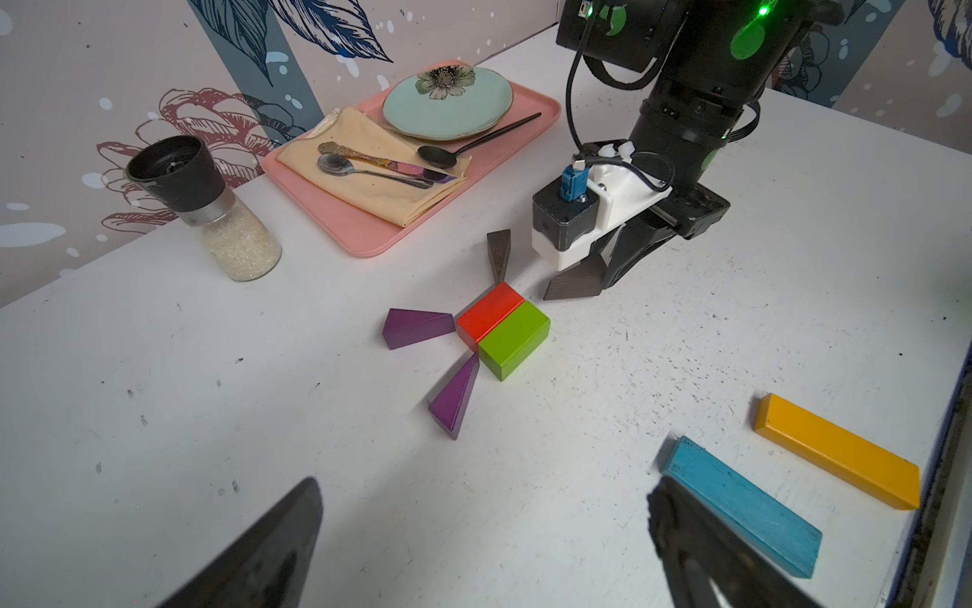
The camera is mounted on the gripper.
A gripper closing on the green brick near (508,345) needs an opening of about 3.6 cm.
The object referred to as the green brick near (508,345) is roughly 6.5 cm long.
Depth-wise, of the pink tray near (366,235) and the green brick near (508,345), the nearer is the green brick.
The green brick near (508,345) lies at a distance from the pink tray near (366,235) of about 22.4 cm.
